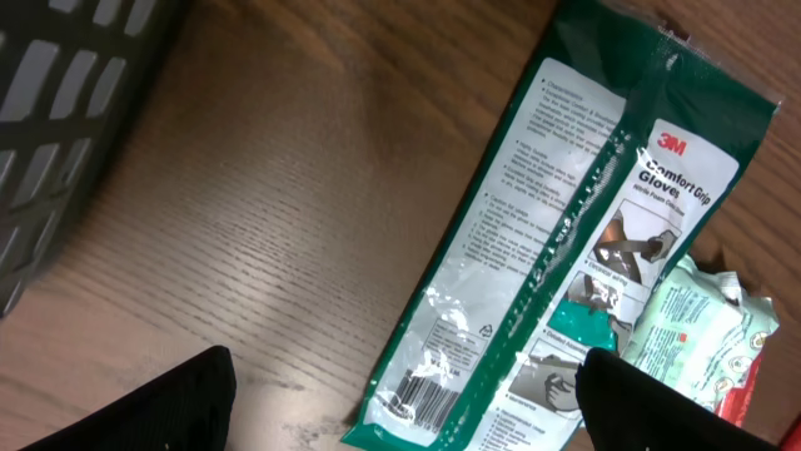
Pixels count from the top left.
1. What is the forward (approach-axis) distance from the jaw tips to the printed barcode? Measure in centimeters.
10.7 centimeters along the approach axis.
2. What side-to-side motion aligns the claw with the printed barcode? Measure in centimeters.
Something like 1.3 centimeters right.
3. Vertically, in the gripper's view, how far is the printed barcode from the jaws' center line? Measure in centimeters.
About 13.6 centimeters down.
